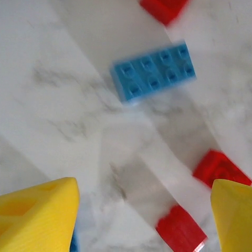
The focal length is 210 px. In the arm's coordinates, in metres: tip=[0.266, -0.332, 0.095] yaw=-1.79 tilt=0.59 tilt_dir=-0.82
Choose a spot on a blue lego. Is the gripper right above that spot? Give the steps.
Blue lego: pixel (155, 71)
Spot straight below the gripper: (111, 156)
Error right in the image ≈ 0.029 m
Error up in the image ≈ 0.068 m
Image right, in the arm's axes = (cos(yaw), sin(yaw)) = (cos(-1.79), sin(-1.79)) = (-0.217, -0.976)
Image up, in the arm's axes = (-sin(yaw), cos(yaw)) = (0.976, -0.217)
Move = error right × image right + error up × image up = 0.029 × (-0.217, -0.976) + 0.068 × (0.976, -0.217) = (0.060, -0.043) m
Target = tip + move = (0.266, -0.332) + (0.060, -0.043) = (0.326, -0.375) m
Length of the move = √(0.060² + (-0.043)²) = 0.074 m
Lined up (within 0.02 m)? 0.074 ≥ 0.02, so no
